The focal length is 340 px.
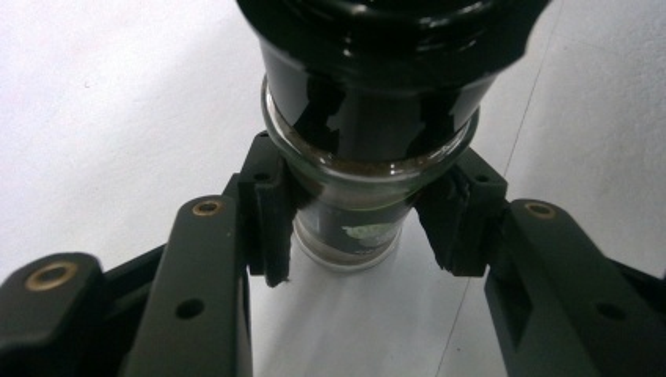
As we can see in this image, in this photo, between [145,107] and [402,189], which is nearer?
[402,189]

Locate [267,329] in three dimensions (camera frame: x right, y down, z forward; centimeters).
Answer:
(-2.3, 4.9, 11.9)

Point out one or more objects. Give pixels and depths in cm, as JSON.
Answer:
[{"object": "small round jar", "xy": [354, 201], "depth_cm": 6.6}]

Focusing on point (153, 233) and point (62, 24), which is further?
point (62, 24)

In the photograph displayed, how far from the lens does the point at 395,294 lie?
0.124m

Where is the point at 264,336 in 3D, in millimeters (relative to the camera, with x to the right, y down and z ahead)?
(-24, 51, 117)

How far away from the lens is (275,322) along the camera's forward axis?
0.392 feet

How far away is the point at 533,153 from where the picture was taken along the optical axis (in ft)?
0.498

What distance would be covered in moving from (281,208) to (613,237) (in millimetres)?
139

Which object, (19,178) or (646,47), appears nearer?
(19,178)

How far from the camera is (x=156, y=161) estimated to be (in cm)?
14.7

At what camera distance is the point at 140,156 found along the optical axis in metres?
0.148

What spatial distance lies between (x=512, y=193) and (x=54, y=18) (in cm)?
24.8

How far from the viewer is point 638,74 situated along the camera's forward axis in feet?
0.569

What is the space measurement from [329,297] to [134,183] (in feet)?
0.308

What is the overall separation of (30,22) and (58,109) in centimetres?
6.5

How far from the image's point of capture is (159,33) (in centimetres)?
18.0

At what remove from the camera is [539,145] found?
15.3 centimetres
